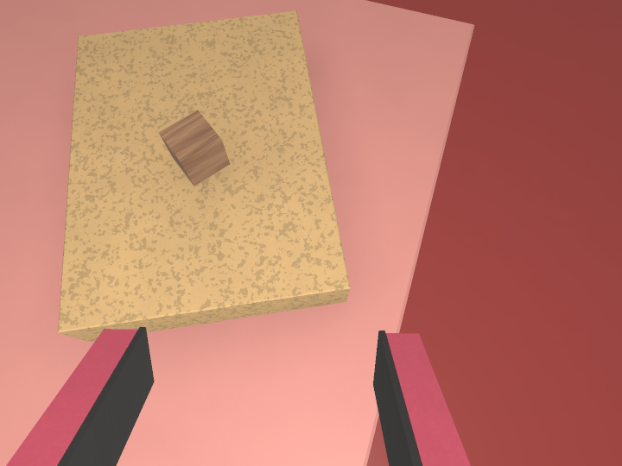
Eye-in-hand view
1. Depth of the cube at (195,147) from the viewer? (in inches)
~9.4 in
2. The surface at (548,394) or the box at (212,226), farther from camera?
the surface at (548,394)
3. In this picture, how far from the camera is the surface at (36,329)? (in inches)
~10.2 in
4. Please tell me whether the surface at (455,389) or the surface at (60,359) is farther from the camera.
the surface at (455,389)
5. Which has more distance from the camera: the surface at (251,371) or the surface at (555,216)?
the surface at (555,216)
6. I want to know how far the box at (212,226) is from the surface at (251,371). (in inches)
~3.4 in
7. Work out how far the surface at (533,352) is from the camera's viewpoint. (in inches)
~42.0 in
